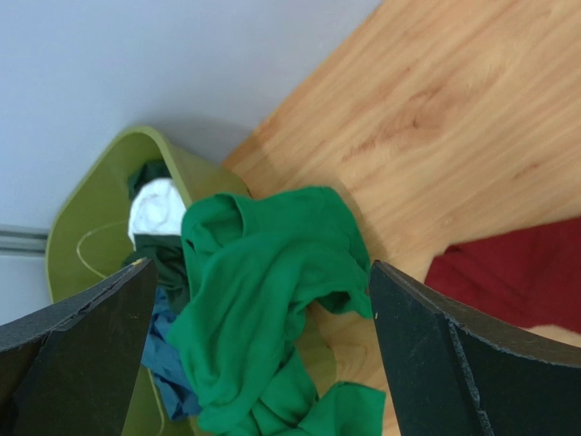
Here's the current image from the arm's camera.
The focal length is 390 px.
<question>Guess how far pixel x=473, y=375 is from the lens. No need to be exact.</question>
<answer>8 cm</answer>
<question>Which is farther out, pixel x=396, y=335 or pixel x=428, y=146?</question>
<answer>pixel x=428, y=146</answer>
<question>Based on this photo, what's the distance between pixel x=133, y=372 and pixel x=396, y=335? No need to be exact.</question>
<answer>8 cm</answer>
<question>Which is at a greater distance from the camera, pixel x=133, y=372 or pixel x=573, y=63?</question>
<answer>pixel x=573, y=63</answer>
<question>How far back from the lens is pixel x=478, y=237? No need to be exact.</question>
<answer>38 cm</answer>
